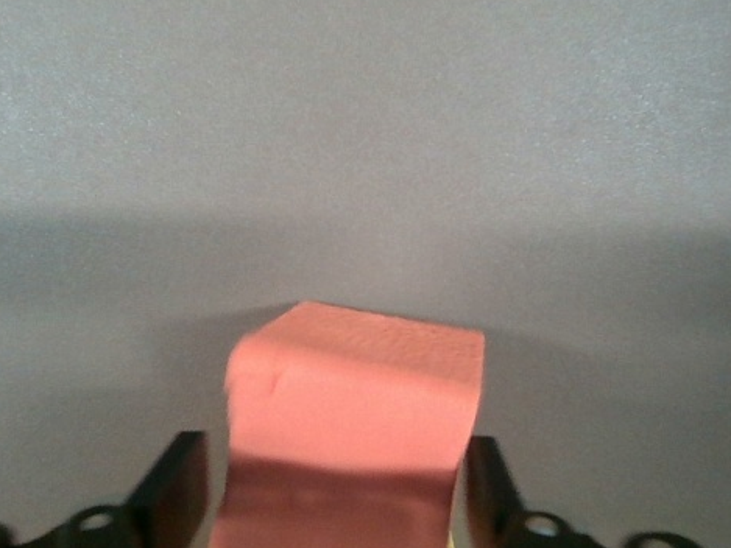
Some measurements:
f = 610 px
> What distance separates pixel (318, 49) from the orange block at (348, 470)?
12.6 cm
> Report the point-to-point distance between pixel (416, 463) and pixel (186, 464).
5.3 cm
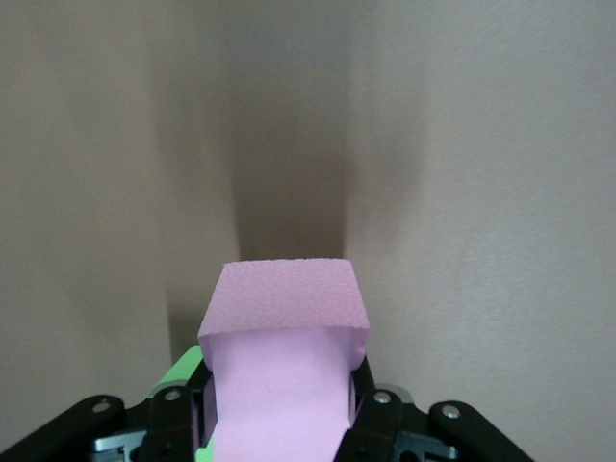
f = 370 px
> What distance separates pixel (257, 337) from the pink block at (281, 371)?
1.6 cm
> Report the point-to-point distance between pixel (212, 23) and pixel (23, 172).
16.4 cm
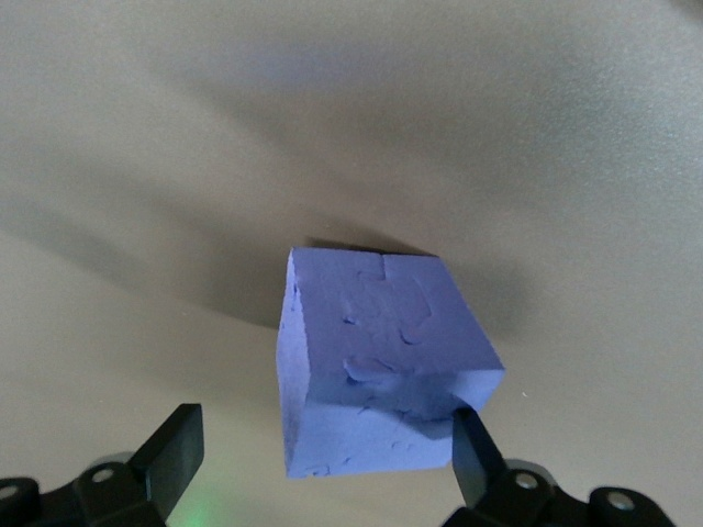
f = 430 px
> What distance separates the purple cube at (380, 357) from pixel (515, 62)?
10.1 cm
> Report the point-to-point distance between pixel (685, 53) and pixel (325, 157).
11.7 cm
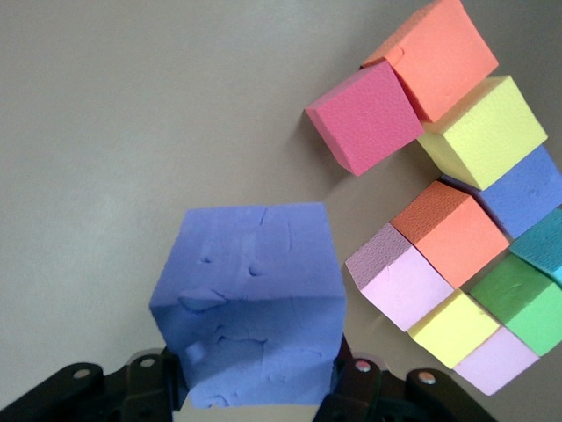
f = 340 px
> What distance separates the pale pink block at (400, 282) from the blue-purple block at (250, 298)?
21.6 cm
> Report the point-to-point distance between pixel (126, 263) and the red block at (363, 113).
25.5 cm
